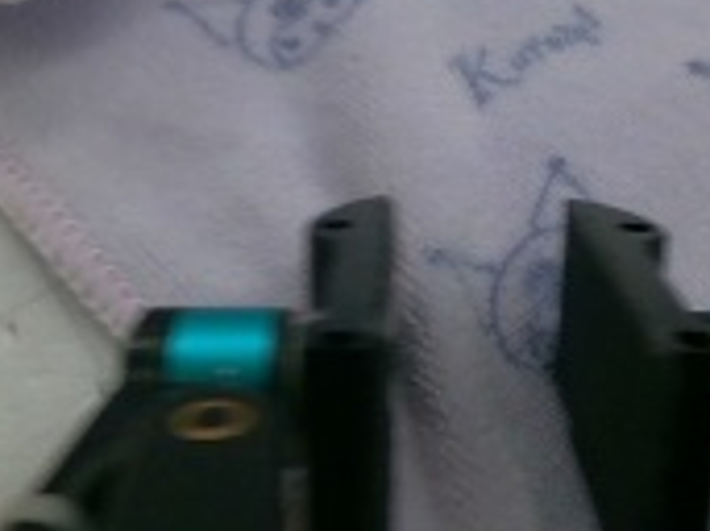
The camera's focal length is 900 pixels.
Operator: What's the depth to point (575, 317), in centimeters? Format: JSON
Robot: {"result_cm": 9.3}
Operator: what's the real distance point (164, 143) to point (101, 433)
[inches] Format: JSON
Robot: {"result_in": 2.0}
